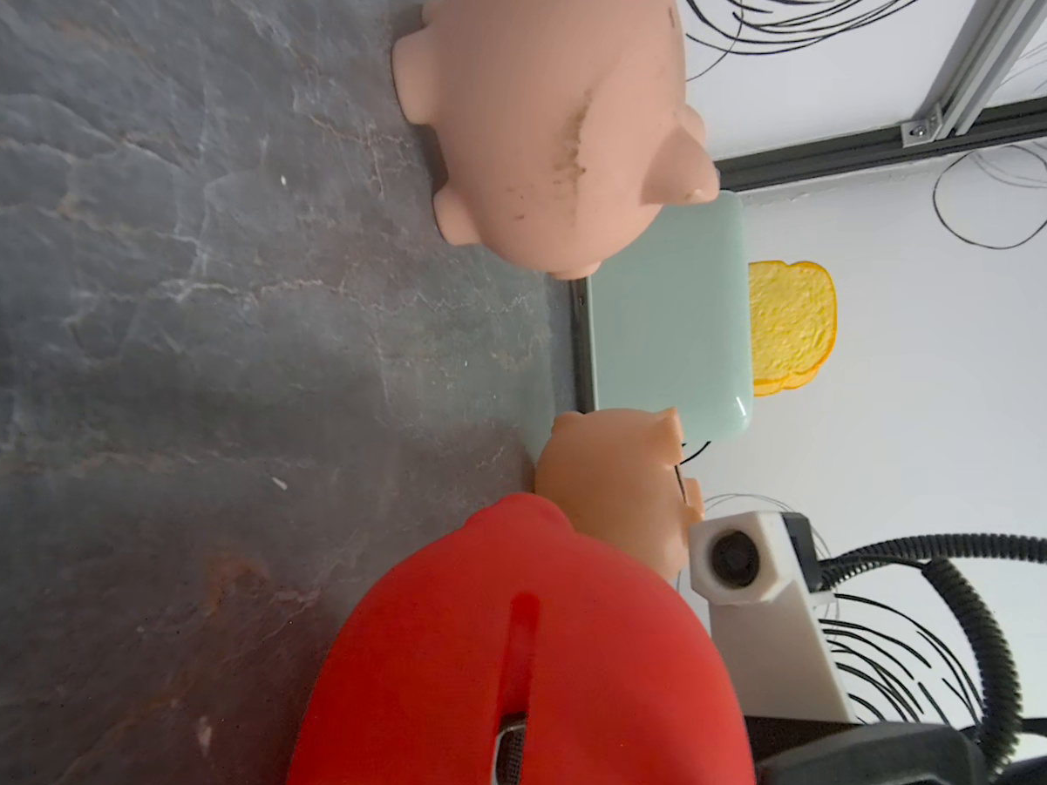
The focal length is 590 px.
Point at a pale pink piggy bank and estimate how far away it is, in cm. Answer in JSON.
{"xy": [543, 65], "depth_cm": 19.4}
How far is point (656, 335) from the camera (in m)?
0.559
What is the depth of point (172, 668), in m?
0.109
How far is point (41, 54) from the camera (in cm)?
9.0
